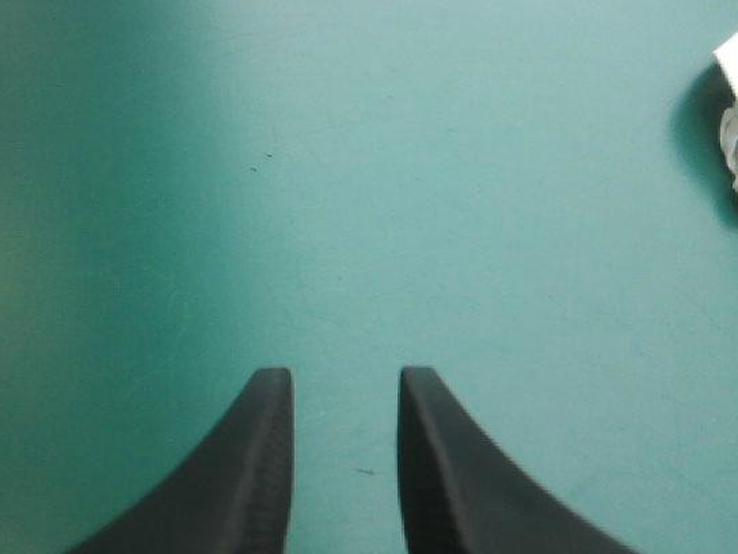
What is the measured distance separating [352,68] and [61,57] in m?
0.182

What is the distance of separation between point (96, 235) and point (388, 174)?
0.541 ft

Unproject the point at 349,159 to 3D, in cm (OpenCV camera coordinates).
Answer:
(-1.2, -6.9, 39.2)

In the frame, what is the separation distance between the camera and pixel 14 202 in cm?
35.9

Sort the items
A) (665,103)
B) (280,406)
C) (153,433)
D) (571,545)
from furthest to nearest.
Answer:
(665,103) > (153,433) > (280,406) > (571,545)

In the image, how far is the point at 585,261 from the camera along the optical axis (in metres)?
0.374

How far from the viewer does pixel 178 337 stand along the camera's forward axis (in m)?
0.331

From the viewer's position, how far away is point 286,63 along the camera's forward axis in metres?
0.424

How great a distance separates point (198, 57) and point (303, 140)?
9.4 cm

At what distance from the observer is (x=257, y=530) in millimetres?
83

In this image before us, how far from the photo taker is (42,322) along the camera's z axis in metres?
0.328

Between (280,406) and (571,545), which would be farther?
(280,406)

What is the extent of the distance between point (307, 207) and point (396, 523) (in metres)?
0.170

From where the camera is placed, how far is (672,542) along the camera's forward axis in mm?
309

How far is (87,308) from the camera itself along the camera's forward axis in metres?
0.334

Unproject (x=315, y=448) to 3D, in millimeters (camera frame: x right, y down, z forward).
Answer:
(-25, 79, 312)

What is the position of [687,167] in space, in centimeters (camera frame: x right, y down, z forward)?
(19.1, -6.6, 41.2)

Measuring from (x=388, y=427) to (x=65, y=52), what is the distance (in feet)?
1.004

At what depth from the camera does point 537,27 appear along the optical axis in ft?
1.507

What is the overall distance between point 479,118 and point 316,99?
102 millimetres

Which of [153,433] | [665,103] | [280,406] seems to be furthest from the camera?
[665,103]

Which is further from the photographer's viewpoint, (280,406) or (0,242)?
(0,242)
